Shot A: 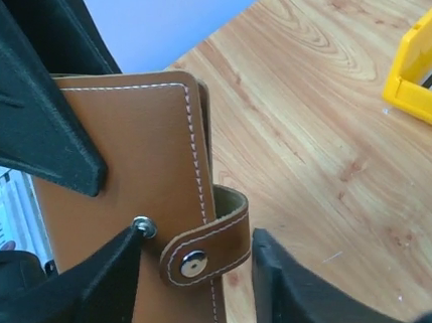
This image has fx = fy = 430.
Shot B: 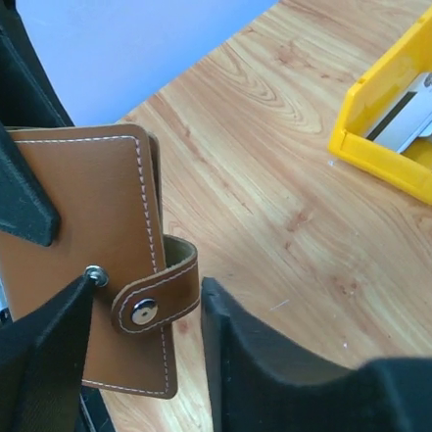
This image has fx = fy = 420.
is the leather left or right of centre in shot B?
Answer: Left
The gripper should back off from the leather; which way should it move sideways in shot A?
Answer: Right
